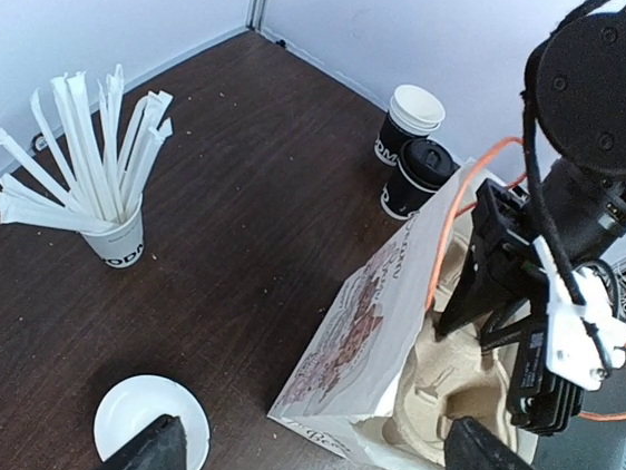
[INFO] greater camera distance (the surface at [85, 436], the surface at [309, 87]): The surface at [309, 87]
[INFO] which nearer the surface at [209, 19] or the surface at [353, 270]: The surface at [353, 270]
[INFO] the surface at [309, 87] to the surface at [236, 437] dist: 24 inches
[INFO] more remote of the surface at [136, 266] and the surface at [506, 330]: The surface at [136, 266]
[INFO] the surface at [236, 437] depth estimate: 15 inches
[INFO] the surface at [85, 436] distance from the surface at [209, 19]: 30 inches
